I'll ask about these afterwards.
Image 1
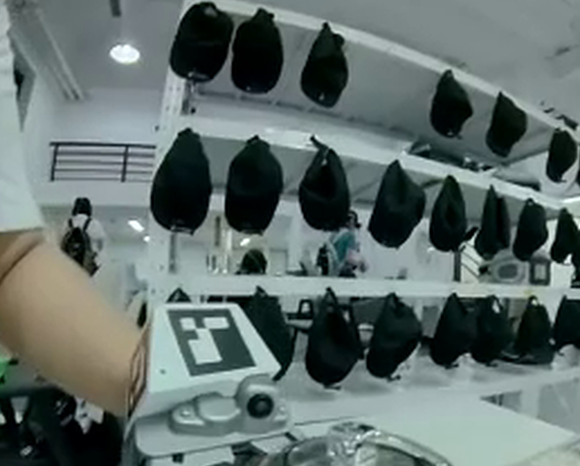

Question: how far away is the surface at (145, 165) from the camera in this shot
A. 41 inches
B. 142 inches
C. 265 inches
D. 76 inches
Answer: C

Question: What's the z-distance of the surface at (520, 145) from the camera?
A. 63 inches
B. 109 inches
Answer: A

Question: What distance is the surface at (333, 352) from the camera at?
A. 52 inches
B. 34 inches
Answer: B

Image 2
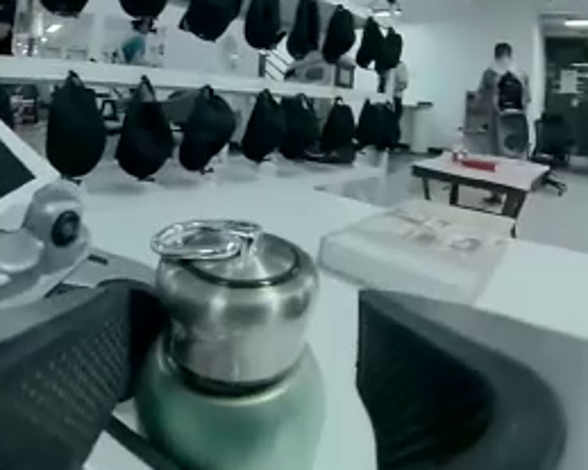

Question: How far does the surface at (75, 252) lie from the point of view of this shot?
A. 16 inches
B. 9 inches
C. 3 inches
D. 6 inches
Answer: D

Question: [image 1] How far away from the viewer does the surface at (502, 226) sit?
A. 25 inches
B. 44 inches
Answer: B

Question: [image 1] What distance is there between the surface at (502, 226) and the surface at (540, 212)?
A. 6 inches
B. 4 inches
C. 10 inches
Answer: C

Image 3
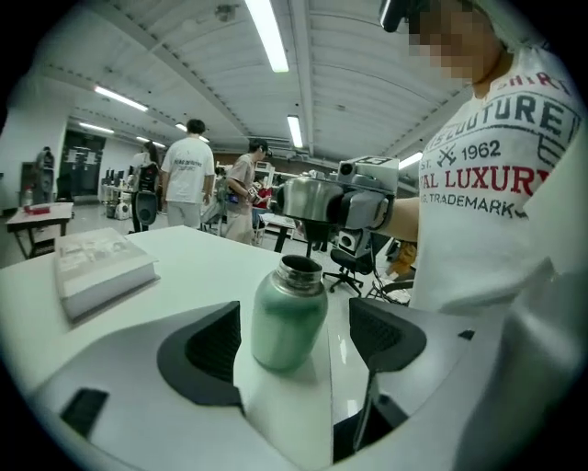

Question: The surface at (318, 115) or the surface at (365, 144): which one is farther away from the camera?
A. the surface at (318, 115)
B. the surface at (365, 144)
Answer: B

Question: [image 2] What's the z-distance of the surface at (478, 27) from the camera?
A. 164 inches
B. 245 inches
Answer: A

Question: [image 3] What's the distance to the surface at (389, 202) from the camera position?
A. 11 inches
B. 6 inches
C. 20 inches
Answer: B

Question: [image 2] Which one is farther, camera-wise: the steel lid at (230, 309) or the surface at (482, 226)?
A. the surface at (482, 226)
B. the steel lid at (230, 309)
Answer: A

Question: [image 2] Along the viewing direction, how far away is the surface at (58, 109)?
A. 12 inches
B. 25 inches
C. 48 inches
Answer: B

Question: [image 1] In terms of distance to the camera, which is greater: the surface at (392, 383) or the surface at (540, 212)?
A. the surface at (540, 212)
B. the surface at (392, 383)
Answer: A

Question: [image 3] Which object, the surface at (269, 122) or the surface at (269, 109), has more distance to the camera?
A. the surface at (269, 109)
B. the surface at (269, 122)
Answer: B

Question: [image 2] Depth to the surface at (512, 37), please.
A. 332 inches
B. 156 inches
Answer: B

